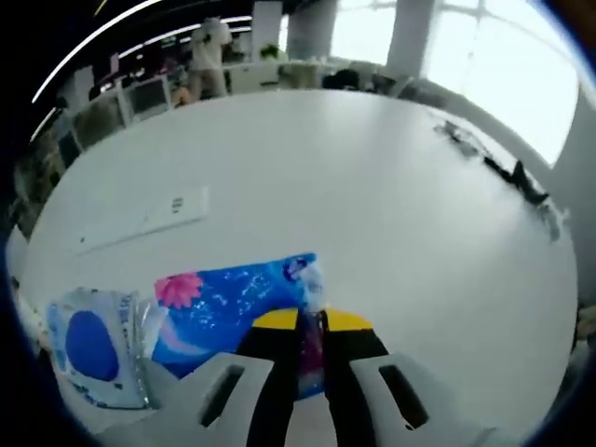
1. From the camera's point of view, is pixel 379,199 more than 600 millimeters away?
Nope
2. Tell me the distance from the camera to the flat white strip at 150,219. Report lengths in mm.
185 millimeters, roughly.
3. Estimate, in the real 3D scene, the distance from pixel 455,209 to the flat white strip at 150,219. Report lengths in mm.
Estimated: 421 millimeters.
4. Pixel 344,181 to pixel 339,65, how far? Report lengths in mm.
Around 3781 millimeters.
